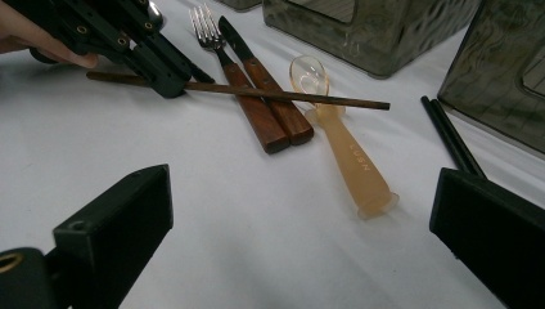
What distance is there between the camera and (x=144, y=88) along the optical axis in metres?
0.232

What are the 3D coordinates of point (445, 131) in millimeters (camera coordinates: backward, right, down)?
(-170, 106, -14)

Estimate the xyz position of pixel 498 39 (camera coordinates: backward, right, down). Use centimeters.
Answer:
(-14.3, 11.7, -6.0)

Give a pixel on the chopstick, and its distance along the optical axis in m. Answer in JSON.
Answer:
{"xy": [289, 97], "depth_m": 0.187}

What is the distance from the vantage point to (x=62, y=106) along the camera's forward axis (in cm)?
22.7

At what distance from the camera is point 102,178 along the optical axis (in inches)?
6.84

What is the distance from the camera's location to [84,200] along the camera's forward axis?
164 mm

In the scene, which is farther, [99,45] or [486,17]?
[99,45]

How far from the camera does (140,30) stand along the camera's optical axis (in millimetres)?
208

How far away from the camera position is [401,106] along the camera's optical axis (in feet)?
0.627

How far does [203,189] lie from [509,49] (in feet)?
0.582

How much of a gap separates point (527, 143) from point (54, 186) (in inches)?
11.11

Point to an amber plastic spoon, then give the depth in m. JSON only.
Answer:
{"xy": [350, 160], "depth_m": 0.148}

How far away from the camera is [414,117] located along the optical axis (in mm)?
183

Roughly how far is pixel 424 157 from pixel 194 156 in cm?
14.0

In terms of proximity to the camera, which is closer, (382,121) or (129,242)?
(129,242)

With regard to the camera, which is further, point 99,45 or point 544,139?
point 99,45

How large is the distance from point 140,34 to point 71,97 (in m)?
0.085

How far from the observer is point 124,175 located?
0.564 feet
